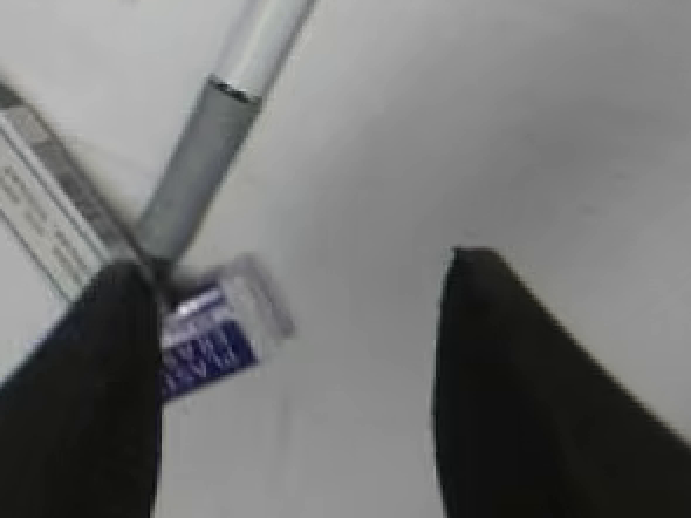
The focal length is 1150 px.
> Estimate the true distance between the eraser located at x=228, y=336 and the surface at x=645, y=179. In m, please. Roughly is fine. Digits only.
0.09
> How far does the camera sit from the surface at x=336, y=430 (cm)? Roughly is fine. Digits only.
25
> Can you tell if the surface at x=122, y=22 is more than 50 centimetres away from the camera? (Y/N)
N
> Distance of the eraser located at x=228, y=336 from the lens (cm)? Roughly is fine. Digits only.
24
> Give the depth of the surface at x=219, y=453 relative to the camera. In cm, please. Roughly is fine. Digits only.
26
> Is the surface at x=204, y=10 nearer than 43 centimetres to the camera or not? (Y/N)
Y
